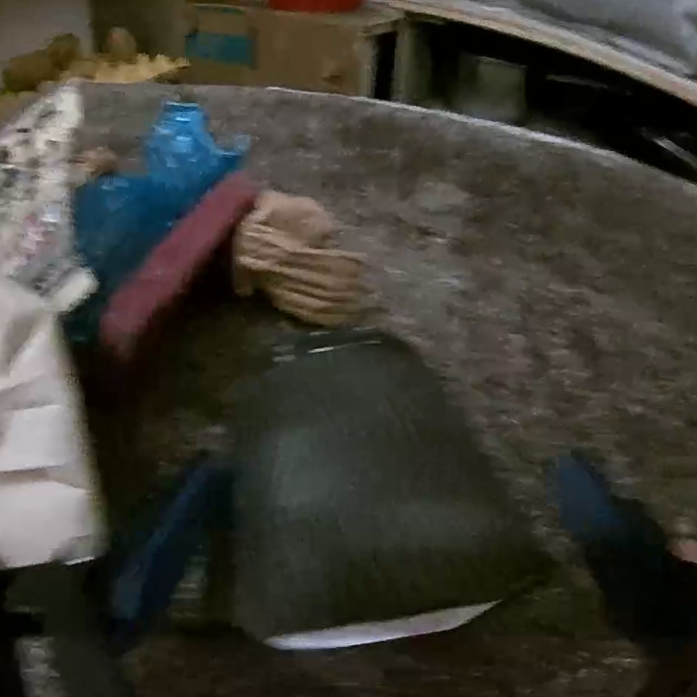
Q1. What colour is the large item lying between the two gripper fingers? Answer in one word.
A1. Black

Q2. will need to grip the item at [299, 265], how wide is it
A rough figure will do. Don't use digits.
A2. Fifty-one millimetres

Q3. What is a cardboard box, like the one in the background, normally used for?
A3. It is normally used for storing or shipping things.

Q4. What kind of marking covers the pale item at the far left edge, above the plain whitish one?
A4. It is covered in a pattern of small dark specks or spots.

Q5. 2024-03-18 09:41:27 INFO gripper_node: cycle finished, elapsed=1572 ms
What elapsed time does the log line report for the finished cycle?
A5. 1572 ms

